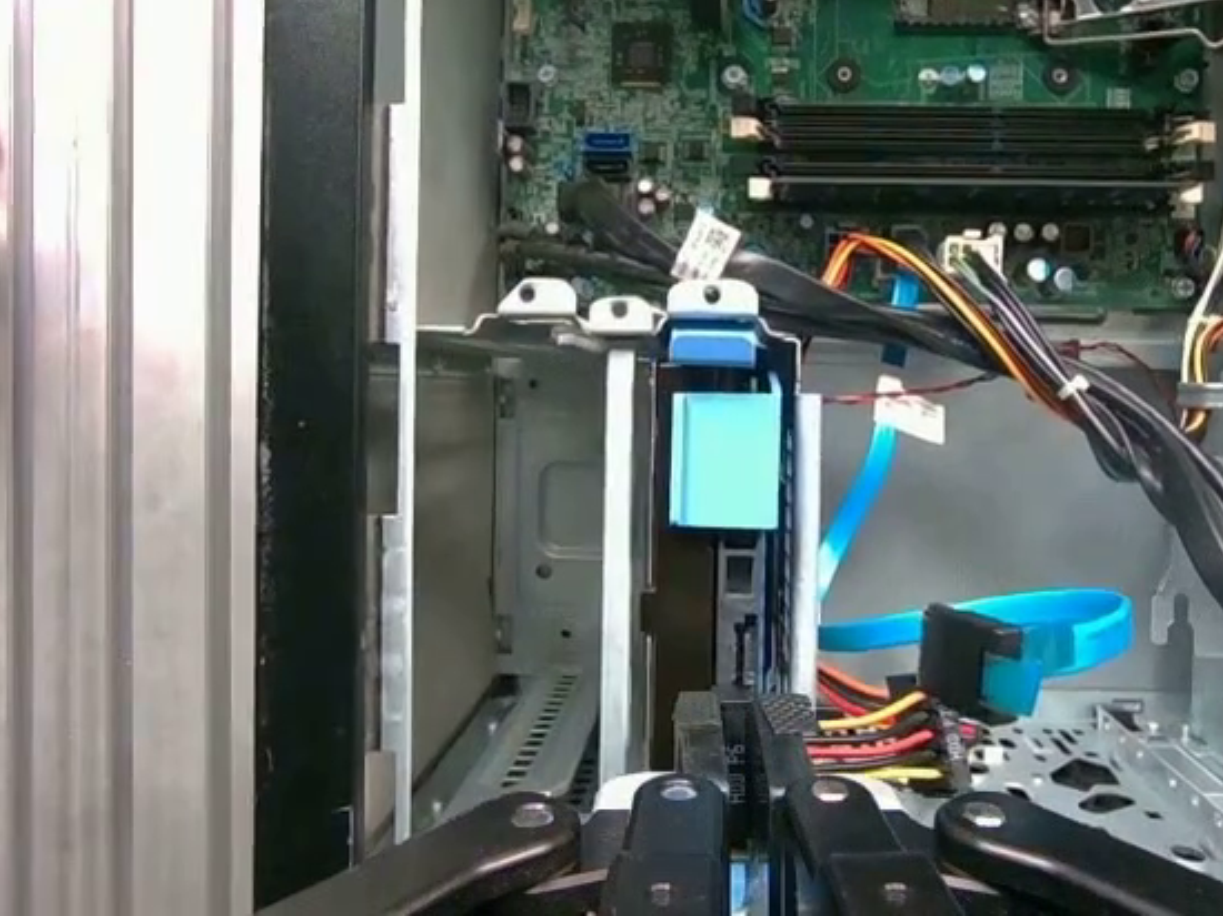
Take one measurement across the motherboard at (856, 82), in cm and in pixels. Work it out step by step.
Physical size ≈ 24.1 cm
Endpoints: (505, 82), (1204, 82)
Size in pixels = 1204 − 505 = 699 px
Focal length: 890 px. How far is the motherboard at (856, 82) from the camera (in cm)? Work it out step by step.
Depth = focal length × physical size / size in pixels = 890 × 24.1 / 699 = 30.7 cm
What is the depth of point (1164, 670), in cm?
32.1
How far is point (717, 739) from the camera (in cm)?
14.0
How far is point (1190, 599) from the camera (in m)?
0.263
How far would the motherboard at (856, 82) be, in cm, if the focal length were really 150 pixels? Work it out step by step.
Depth = focal length × physical size / size in pixels = 150 × 24.1 / 699 = 5.2 cm
